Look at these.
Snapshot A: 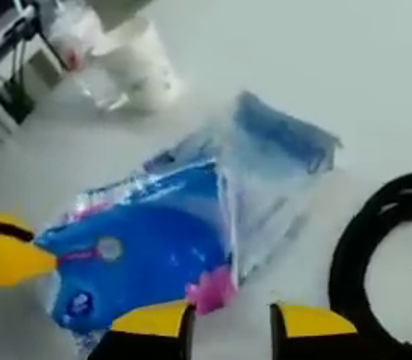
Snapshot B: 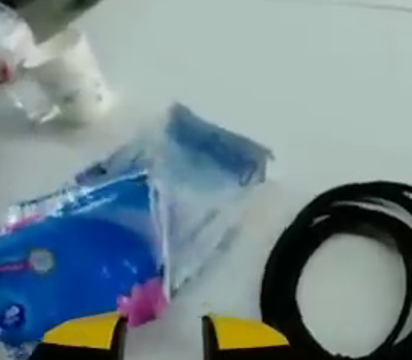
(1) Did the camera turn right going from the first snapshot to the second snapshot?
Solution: yes
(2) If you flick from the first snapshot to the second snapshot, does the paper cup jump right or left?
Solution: left
